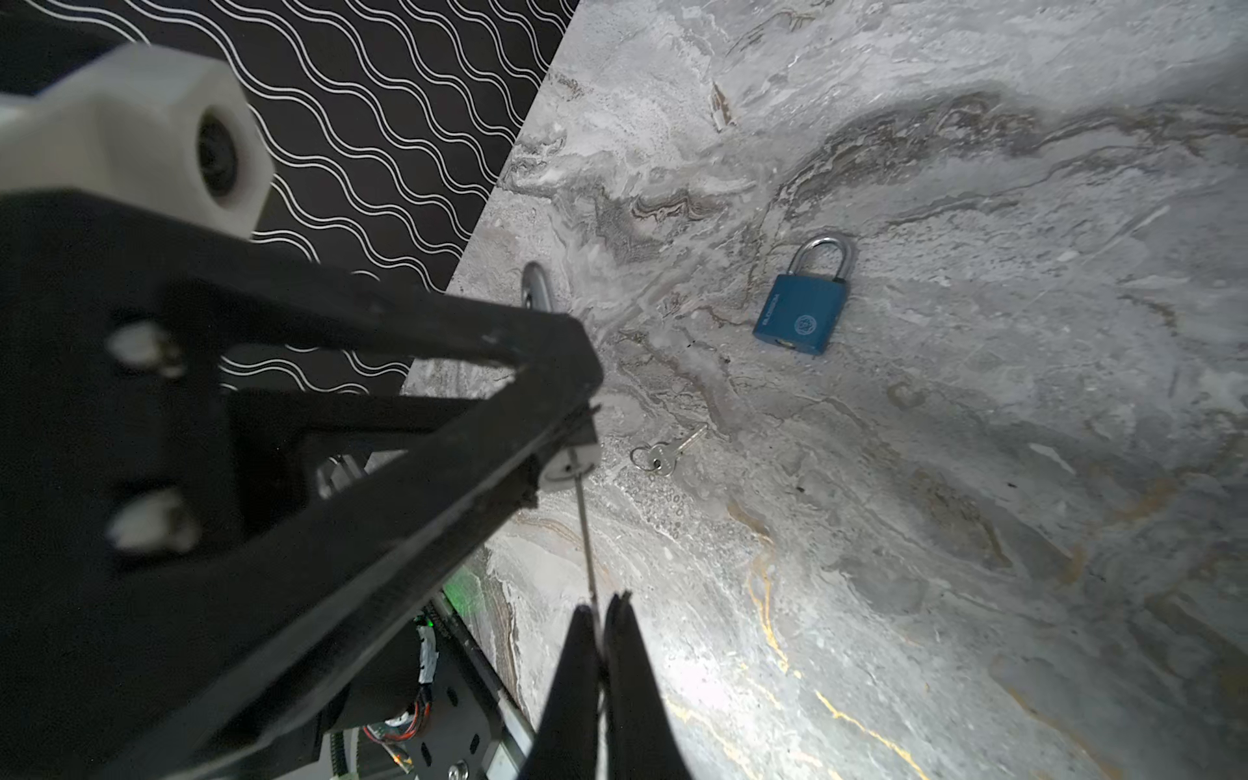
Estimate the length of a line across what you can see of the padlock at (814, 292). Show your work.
True span ≈ 3.7 cm
Edge pixels: (777, 276), (844, 305)
Span in the image = √((844 - 777)² + (305 - 276)²) = 73 px
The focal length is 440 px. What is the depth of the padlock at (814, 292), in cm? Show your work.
Depth = focal length · true span / span in the image = 440 · 3.7 / 73 = 22.3 cm
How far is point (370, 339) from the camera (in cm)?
7.2
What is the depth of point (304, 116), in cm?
44.0
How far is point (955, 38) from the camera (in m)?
0.233
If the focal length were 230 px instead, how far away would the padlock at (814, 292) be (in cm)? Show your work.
Depth = focal length · true span / span in the image = 230 · 3.7 / 73 = 11.7 cm
